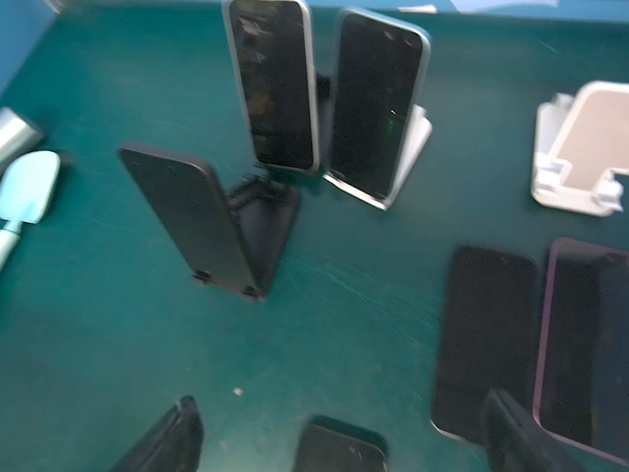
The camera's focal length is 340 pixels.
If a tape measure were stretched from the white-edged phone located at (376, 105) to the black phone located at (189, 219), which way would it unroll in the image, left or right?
Left.

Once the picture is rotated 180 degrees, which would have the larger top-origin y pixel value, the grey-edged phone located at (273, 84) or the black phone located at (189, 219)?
The grey-edged phone.

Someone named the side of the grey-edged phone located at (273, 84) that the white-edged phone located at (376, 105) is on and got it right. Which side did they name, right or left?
Right.

